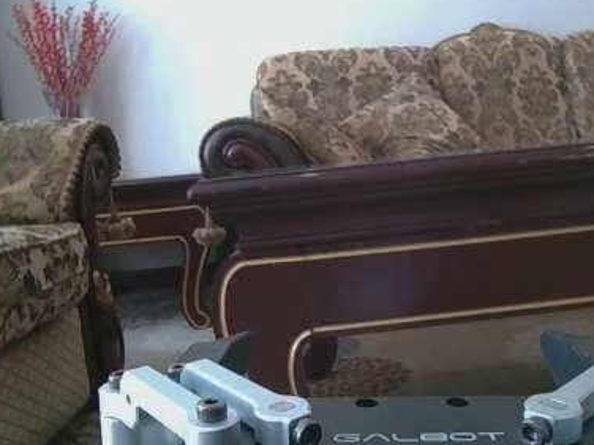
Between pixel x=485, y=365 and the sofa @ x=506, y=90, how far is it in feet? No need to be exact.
5 feet
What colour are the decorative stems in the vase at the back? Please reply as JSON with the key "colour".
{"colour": "red"}
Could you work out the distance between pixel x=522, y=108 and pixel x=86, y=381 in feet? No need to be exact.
6 feet
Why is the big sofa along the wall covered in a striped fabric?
It's not striped; it's a floral-style pattern.
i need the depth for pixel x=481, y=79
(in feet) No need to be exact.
8 feet
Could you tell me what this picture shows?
It shows a living room with ornate patterned seating and dark wooden tables with gold trim, seen from behind a robot gripper.
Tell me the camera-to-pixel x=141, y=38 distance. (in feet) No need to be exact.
9 feet
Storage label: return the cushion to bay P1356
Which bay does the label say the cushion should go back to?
The cushion should go back to bay P1356.
